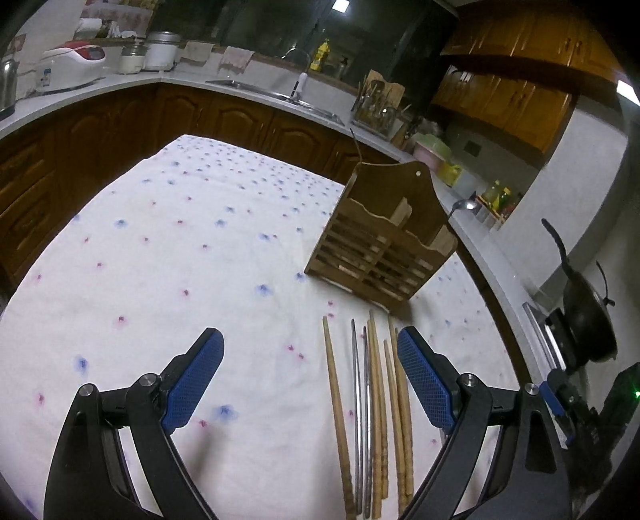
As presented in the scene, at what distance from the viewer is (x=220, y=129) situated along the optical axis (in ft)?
3.642

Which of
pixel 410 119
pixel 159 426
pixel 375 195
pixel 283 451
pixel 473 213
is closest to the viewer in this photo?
pixel 159 426

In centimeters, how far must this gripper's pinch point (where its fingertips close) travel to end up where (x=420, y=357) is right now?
6.4

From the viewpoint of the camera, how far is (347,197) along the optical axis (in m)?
0.248

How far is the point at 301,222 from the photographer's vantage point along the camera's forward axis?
15.59 inches

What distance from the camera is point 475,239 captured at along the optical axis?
0.666 meters

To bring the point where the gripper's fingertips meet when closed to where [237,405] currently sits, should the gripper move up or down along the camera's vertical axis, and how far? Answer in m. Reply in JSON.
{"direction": "down", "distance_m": 0.080}

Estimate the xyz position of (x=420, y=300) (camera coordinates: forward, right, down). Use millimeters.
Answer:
(375, 185, 62)

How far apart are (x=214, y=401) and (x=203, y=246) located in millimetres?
178

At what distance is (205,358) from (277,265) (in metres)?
0.219

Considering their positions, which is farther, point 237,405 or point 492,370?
point 492,370

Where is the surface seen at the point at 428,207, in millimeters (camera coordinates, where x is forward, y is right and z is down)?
(287, 155, -72)

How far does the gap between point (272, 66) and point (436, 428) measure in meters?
1.904

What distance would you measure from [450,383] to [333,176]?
133.9 centimetres

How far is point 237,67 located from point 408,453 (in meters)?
1.965

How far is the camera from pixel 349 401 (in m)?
0.209

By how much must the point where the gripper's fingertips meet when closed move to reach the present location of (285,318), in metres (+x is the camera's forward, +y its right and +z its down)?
(0.123, -0.024, 0.023)

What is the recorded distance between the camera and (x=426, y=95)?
1.466 m

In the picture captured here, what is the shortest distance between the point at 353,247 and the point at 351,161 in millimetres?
1105

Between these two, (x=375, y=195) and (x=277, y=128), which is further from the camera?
(x=277, y=128)

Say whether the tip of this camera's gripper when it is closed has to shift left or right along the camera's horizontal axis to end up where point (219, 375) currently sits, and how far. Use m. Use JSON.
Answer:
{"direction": "left", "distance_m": 0.074}

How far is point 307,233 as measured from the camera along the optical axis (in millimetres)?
382

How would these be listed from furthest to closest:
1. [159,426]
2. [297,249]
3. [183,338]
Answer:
[297,249] > [183,338] > [159,426]

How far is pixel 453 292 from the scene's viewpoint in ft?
1.447

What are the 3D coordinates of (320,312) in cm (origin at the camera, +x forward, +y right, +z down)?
(27.8, 1.4, 5.6)

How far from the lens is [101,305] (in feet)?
0.548

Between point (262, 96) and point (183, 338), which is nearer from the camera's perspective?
point (183, 338)
